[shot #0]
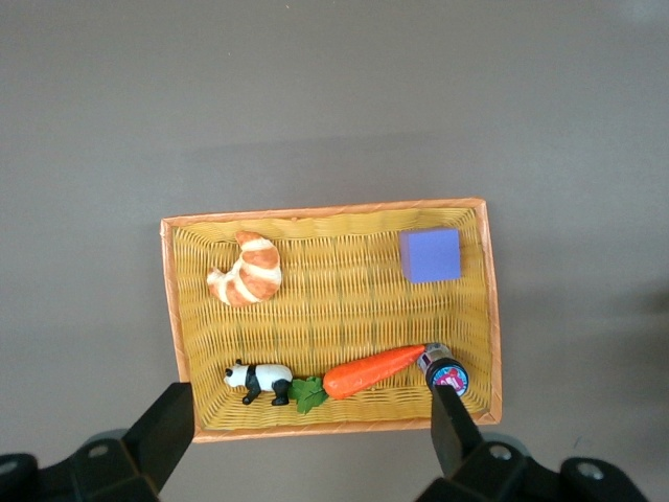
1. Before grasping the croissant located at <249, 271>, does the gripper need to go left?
yes
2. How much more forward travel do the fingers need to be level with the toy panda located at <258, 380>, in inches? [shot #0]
about 14.0 inches
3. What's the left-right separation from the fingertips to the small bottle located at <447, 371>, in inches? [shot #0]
right 5.5 inches
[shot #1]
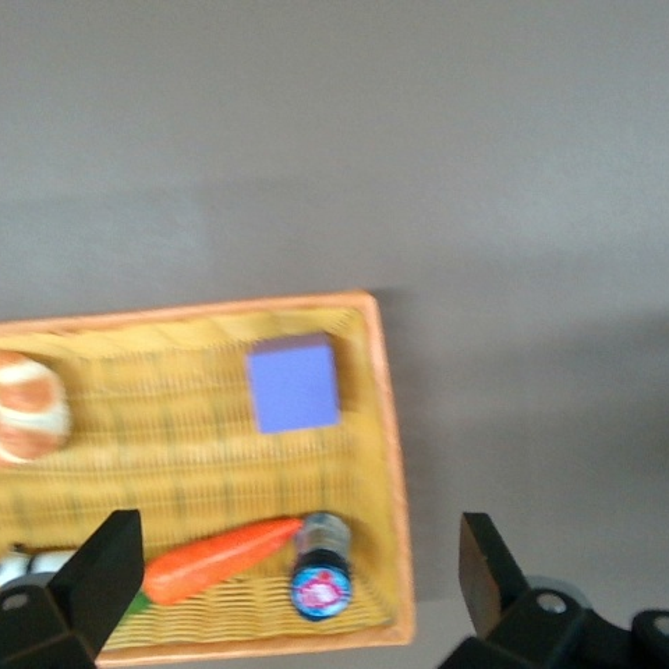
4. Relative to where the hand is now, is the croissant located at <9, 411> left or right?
left
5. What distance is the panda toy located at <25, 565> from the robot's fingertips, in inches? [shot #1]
about 15.9 inches
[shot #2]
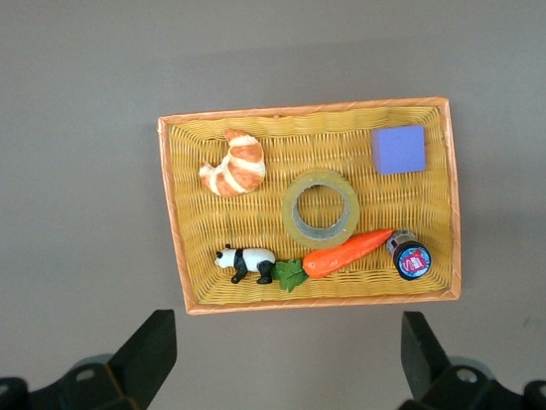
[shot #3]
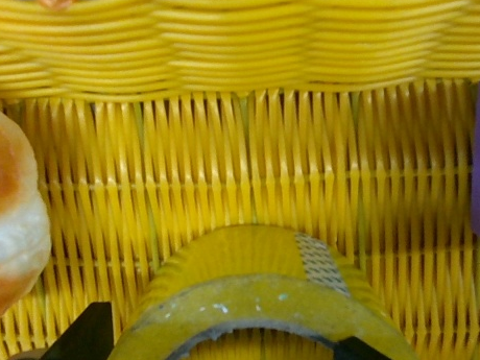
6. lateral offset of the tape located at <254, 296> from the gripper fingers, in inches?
right 0.4 inches
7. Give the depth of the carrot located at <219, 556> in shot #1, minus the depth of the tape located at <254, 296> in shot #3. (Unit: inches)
13.1 inches
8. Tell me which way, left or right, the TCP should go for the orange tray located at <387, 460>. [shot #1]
right
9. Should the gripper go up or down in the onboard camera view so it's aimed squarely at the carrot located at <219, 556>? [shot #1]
down
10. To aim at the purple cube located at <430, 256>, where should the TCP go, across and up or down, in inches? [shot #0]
right 4.7 inches, then up 1.3 inches
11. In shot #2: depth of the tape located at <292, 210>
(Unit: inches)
about 21.7 inches
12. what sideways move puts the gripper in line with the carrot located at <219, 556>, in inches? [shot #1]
left 3.4 inches
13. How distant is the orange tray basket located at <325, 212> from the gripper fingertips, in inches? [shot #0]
about 13.5 inches
